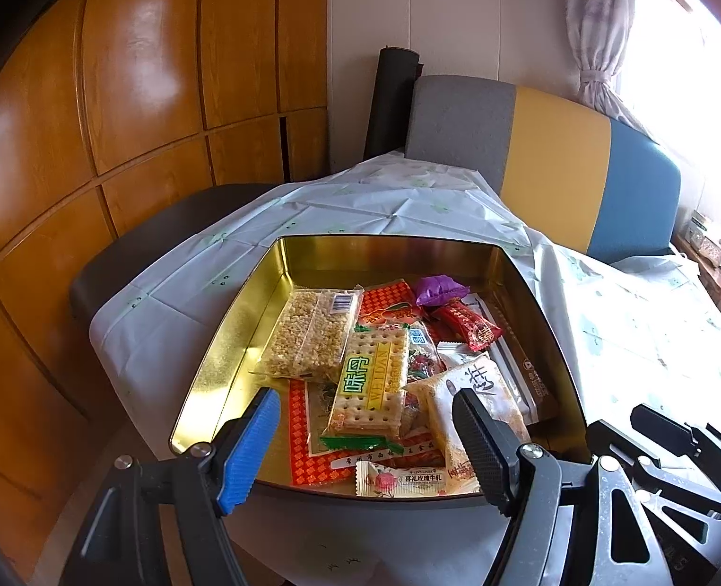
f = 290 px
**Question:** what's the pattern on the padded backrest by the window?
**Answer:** Grey, yellow and blue colour blocks

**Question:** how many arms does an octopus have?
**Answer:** An octopus has eight arms.

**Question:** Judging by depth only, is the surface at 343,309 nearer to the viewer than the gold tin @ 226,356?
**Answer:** no

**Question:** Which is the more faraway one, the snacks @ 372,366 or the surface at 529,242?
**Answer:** surface at 529,242

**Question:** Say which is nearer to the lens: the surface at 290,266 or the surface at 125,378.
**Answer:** surface at 125,378

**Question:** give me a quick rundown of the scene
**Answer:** A shiny gold tray full of packaged snacks sits on a table covered with a pale, creased cloth. Behind it are a curved wood-panelled wall, a colour-blocked padded backrest and a bright curtained window. Black gripper parts show along the bottom of the view, one with a blue pad.

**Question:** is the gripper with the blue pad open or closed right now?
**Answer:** It's open, with a wide gap between its fingers.

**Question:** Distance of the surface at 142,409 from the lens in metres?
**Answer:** 0.208

